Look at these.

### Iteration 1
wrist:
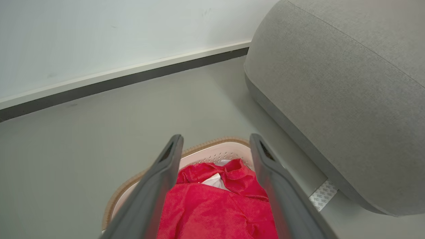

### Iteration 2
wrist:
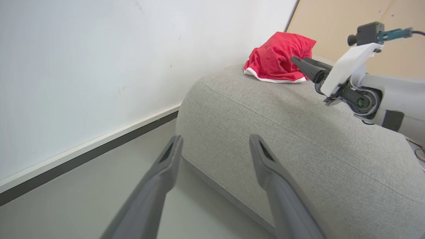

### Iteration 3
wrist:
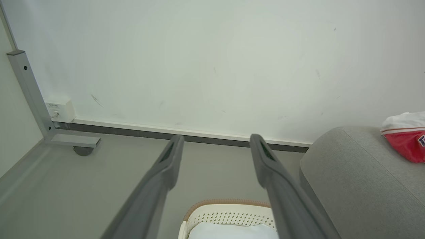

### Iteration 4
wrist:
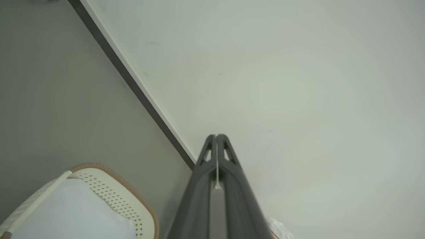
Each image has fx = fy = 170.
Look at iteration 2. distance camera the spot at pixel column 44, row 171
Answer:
15.6 inches
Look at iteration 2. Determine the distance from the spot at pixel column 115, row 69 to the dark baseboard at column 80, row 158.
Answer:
10.8 inches
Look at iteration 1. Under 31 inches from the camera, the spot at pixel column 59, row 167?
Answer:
yes
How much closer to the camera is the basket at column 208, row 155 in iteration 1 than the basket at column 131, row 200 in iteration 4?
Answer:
3.6 inches
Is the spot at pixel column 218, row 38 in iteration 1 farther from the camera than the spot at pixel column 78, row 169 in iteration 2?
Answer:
yes
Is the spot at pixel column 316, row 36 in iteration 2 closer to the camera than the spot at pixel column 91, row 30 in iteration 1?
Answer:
no
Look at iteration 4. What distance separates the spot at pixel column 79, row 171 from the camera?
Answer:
13.4 inches
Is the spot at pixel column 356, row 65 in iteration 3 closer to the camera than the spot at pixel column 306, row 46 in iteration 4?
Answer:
no
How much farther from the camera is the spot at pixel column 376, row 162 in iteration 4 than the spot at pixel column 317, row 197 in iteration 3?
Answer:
7.8 inches
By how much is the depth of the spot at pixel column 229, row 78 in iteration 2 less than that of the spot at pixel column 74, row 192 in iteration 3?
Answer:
4.3 inches
